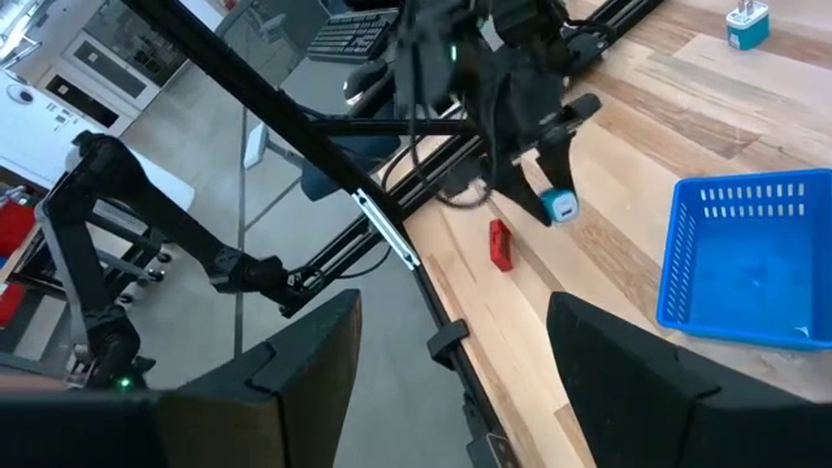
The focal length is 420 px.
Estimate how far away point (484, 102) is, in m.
0.413
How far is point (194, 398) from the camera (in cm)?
4.0
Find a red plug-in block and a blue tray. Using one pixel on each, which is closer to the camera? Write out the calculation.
Red plug-in block: at (501, 234), depth ≈ 55.1 cm
Blue tray: at (746, 273), depth ≈ 38.5 cm
Comparison: 38.5 < 55.1
Closer: blue tray
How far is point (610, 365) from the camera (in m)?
0.078
